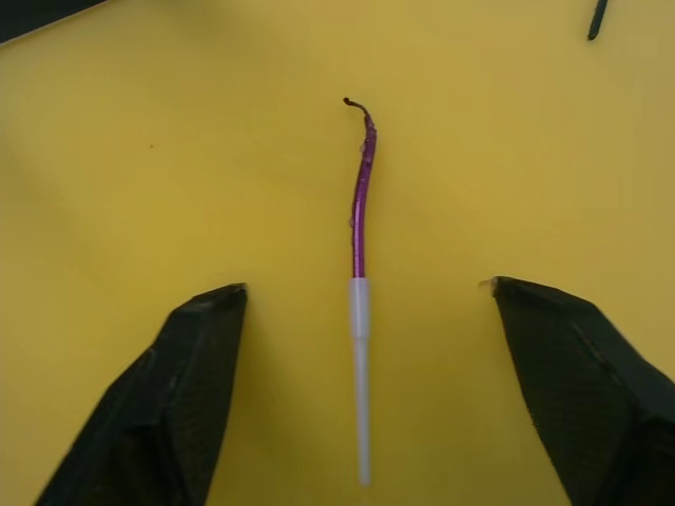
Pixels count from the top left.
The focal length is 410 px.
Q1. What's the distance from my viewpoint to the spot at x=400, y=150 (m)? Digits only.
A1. 0.112

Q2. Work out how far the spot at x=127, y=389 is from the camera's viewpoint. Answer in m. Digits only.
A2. 0.062

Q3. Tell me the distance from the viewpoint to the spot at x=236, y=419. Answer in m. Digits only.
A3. 0.090

